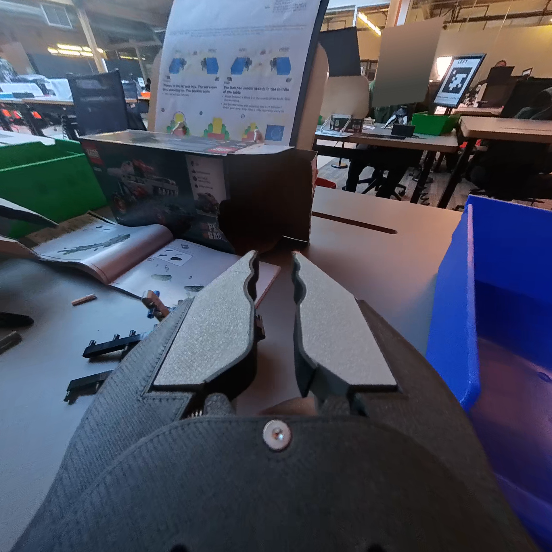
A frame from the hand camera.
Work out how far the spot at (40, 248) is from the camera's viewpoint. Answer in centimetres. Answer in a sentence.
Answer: I'd say 36.2 centimeters.
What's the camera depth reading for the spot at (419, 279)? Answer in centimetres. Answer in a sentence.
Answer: Its depth is about 31.9 centimeters.
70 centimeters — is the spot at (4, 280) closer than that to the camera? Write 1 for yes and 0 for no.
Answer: 1
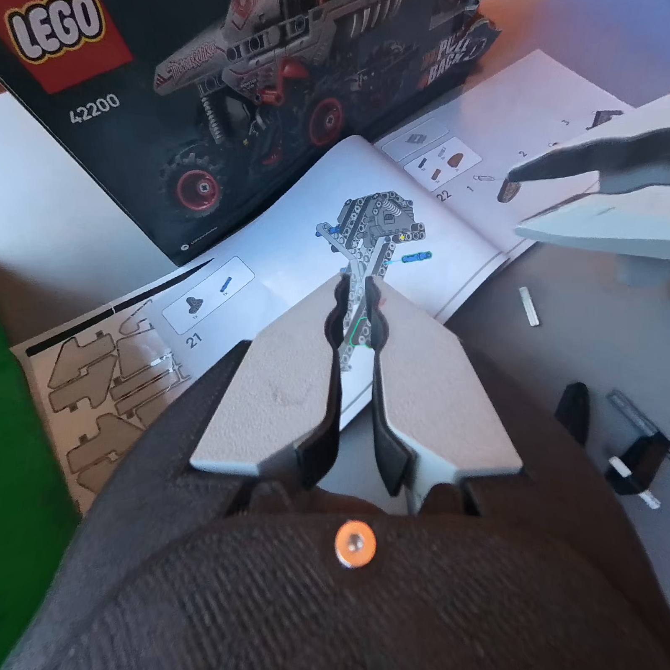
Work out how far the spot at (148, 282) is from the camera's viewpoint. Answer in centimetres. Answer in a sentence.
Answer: I'd say 20.9 centimeters.
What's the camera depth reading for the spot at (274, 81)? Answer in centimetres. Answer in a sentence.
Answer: Its depth is about 15.3 centimeters.
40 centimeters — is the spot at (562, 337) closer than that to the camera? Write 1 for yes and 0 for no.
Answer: 1
